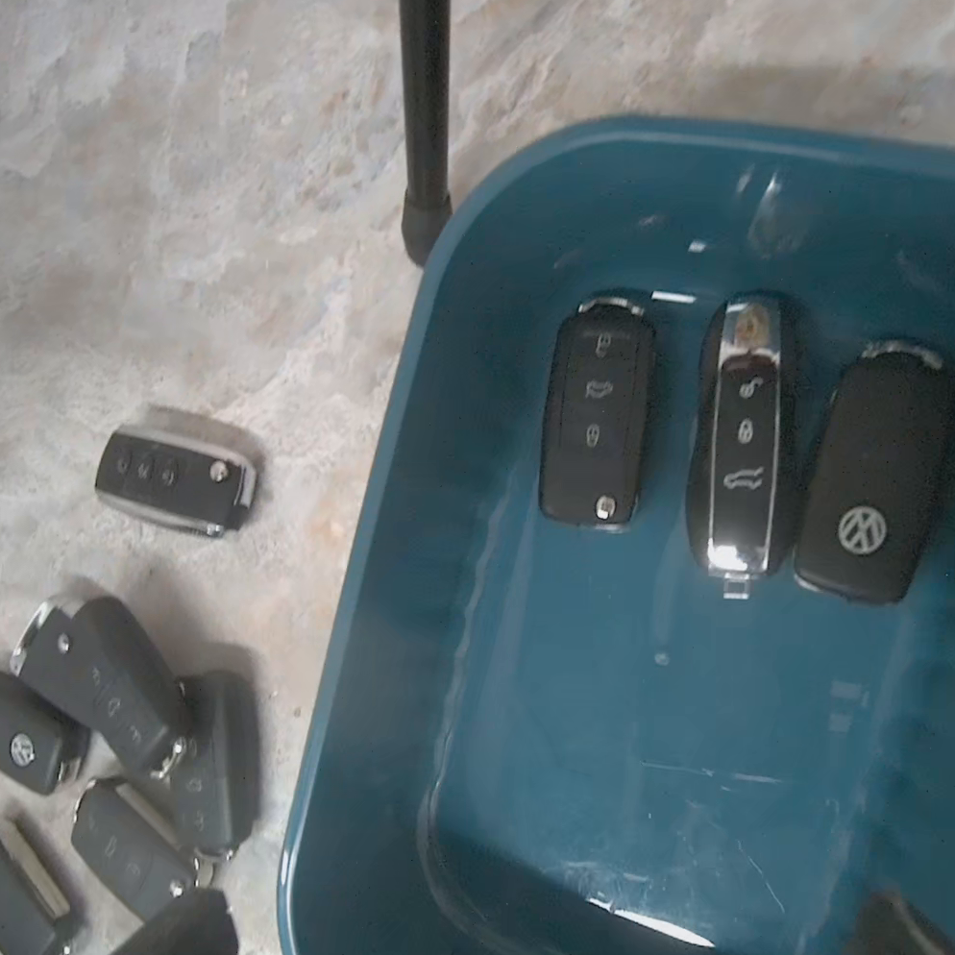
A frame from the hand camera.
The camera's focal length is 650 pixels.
1. How far should I advance the hand so its fingertips are level with the black flip key near (14, 727)? Reply in plain English.
Approx. 160 mm.
2. the move, not forward, that aims the claw at the black car key near (597, 404)? Reply in plain English.
It needs 17 mm to the right and 32 mm up.
3. right of the claw: the black flip key near (14, 727)?
No
4. How much approach distance remains between the fingertips and the black car key near (597, 404)? Reply in plain English.
Something like 140 mm.
